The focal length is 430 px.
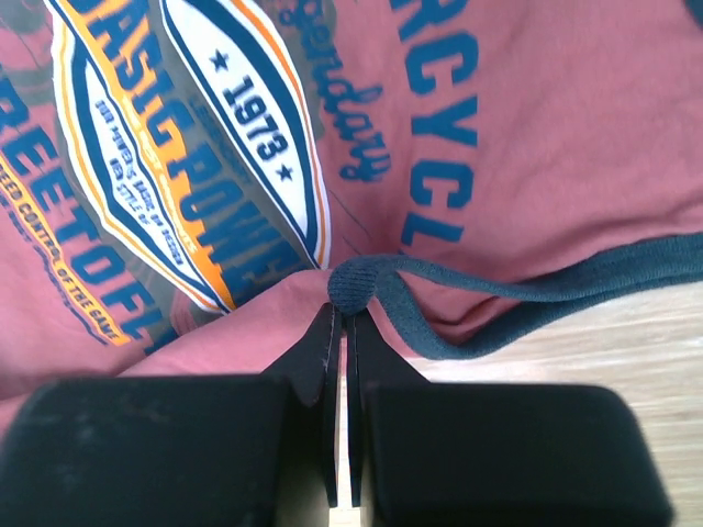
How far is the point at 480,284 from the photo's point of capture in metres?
0.187

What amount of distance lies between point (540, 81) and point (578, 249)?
72 mm

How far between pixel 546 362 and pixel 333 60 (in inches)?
6.80

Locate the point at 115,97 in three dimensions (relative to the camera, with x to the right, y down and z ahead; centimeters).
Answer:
(-10.3, -7.2, 18.5)

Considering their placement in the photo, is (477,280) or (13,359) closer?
(477,280)

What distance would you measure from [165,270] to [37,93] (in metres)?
0.097

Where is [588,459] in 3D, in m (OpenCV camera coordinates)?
(0.017, 0.014, 0.030)

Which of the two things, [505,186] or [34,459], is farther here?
[505,186]

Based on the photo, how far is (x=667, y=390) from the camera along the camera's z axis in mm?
212

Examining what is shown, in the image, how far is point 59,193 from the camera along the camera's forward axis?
0.693 ft

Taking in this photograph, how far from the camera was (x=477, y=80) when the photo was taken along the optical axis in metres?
0.164

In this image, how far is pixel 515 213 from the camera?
0.183 meters

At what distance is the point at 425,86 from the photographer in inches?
6.53

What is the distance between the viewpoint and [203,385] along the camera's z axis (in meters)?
0.034

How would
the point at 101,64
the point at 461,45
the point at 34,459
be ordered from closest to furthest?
1. the point at 34,459
2. the point at 461,45
3. the point at 101,64

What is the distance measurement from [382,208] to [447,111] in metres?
0.047

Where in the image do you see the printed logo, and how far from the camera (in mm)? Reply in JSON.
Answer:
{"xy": [209, 165], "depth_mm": 181}

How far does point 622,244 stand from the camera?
7.22 inches
